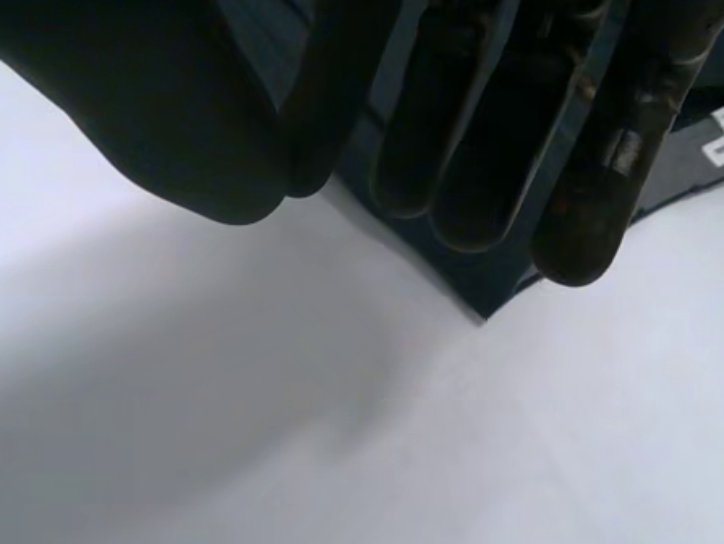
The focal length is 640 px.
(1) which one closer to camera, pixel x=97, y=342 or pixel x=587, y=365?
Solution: Pixel x=97, y=342
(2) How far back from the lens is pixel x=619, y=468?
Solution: 0.255 m
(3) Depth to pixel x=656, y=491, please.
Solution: 0.259 m
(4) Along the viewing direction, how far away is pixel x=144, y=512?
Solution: 0.171 m
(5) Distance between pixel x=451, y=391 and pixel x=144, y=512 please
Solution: 0.110 m
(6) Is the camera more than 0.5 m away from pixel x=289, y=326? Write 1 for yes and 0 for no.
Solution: 0
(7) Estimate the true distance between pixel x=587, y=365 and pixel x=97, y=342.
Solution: 0.195 m
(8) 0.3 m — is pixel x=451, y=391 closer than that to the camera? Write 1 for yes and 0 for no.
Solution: 1
